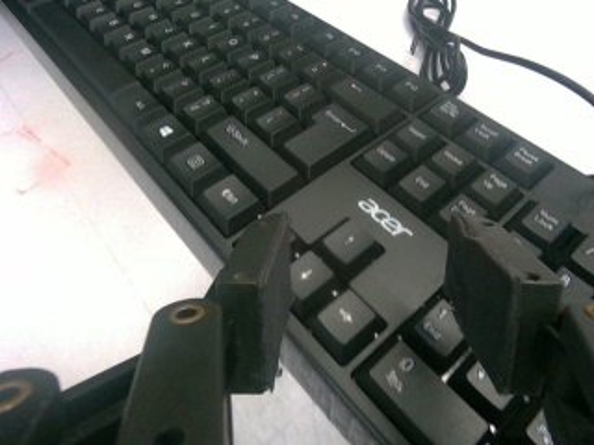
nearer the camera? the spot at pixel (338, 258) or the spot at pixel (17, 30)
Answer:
the spot at pixel (338, 258)
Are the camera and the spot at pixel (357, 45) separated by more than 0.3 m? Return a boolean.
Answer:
false
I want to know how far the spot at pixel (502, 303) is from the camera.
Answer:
approx. 0.070 m
